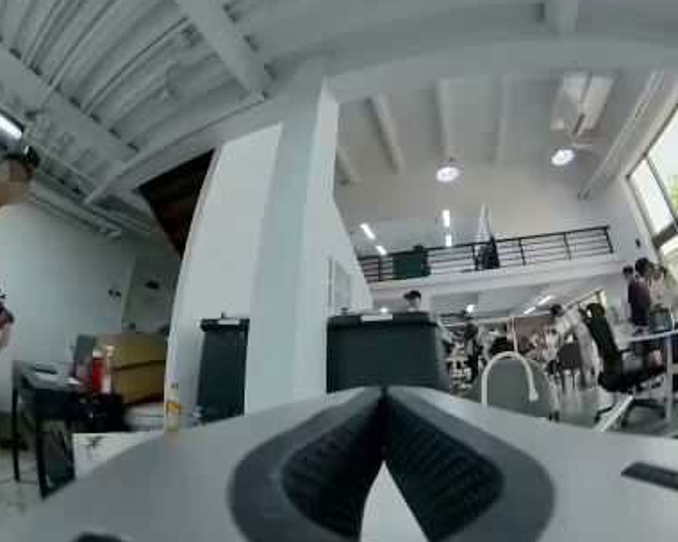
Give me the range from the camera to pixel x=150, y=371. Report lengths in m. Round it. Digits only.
1.63
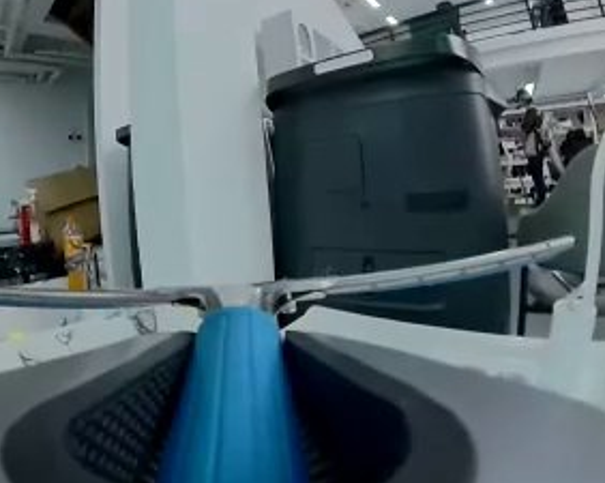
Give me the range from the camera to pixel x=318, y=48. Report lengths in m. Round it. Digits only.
2.06
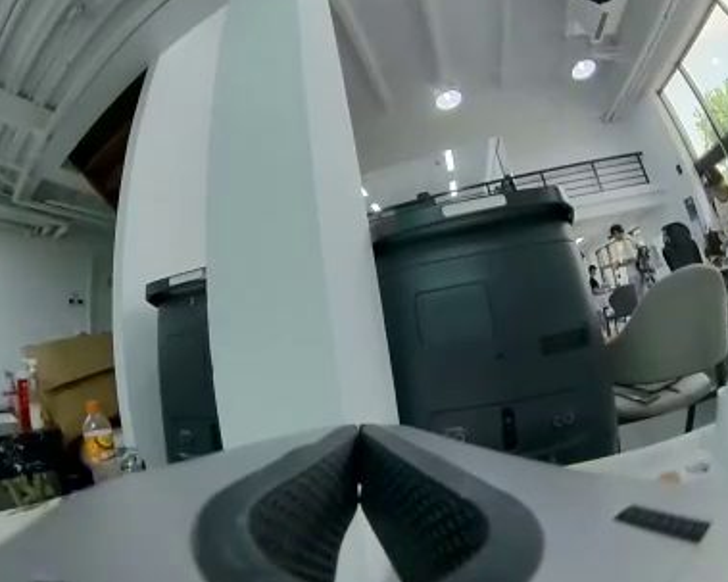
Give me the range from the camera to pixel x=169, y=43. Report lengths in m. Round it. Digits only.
1.04
